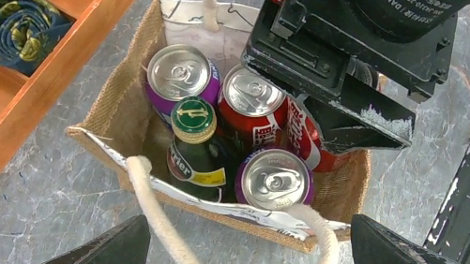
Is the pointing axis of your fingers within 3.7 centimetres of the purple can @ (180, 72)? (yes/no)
No.
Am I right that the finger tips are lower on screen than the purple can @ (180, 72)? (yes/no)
Yes.
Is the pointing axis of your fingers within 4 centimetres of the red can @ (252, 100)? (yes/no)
No.
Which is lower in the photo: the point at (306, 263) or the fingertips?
The point at (306, 263).
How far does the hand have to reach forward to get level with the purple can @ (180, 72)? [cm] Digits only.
18.3
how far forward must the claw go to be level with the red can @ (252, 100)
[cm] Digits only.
16.2
